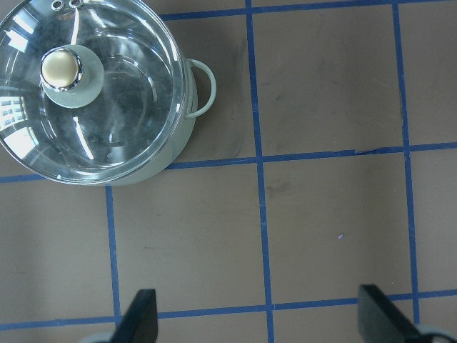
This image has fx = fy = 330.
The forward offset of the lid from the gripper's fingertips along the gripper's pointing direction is 20.6 cm.
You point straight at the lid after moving 16.6 cm left and 11.7 cm up.
